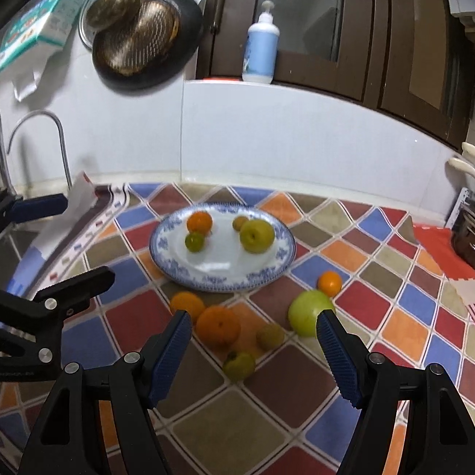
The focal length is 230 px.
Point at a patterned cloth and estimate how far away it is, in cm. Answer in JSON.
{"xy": [286, 419], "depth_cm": 15.3}
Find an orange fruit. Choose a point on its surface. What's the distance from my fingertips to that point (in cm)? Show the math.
Where the fingertips would meet: at (256, 313), depth ≈ 12.9 cm
Orange fruit: at (217, 323), depth ≈ 19.2 cm
Ahead = object depth − fingertip depth = 19.2 − 12.9 = 6.3 cm
Right of the fingertips ≈ -3.4 cm
Down from the fingertips ≈ 2.8 cm
Straight-line distance = √(ahead² + right² + down²) = √(6.3² + (-3.4)² + 2.8²) = 7.7 cm
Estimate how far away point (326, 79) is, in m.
0.36
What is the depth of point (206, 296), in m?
0.26
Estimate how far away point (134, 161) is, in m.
0.40
